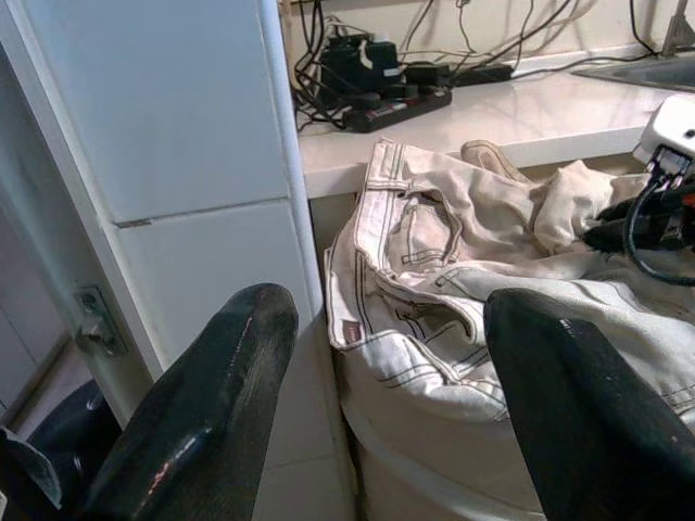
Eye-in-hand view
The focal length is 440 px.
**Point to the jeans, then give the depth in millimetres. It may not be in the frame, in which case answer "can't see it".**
x=436, y=272, 329 mm

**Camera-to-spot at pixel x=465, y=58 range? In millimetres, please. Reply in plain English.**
From where the picture was taken, the spot at pixel x=465, y=58 is about 934 mm away.

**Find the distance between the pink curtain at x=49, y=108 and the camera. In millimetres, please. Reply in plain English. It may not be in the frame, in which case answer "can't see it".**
can't see it

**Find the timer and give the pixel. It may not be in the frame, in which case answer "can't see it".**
can't see it

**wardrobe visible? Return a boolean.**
false

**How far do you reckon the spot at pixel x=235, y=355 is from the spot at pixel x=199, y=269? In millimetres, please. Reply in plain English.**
The real-world distance between the spot at pixel x=235, y=355 and the spot at pixel x=199, y=269 is approximately 271 mm.

